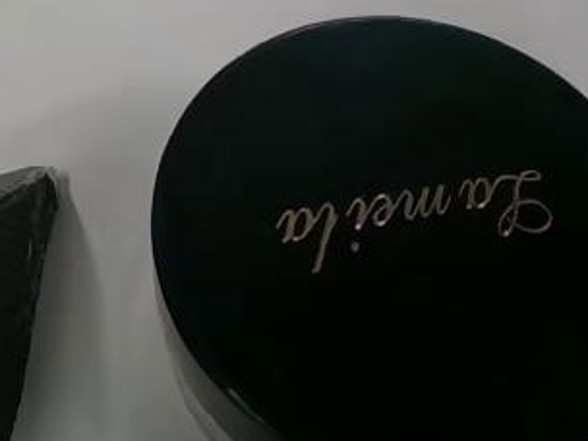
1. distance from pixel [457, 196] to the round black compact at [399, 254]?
0.009 m or so.
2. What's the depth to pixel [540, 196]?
About 0.077 m.
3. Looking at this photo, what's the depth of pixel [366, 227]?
Maybe 0.074 m.
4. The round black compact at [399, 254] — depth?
0.073 m.
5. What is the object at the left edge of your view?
It is a dark, angular object with a pointed corner, only partly in view.
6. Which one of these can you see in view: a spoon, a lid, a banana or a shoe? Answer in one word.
Lid
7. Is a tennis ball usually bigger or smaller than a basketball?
A tennis ball is much smaller than a basketball.
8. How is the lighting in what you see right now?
The lighting is rather dim, with the pale surface looking grey and soft shadows on it.
